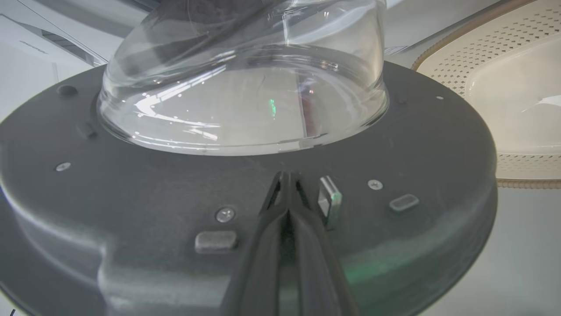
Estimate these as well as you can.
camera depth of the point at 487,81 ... 327 millimetres
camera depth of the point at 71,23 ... 238 millimetres
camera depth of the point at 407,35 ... 371 millimetres
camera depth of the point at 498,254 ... 359 millimetres
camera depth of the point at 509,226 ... 343 millimetres
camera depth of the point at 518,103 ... 321 millimetres
